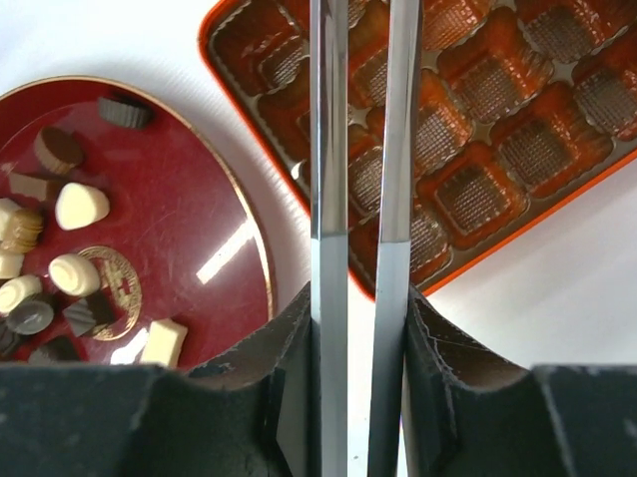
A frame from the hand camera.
**Question:** Which side of the red plate at x=174, y=247 do I nudge, left or right, so it ends up farther from the middle of the image? Format: JSON
**Answer:** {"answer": "right"}

**Question:** Could the gripper sweep through the whole left half of the photo and hit the gold emblem? Format: JSON
**Answer:** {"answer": "yes"}

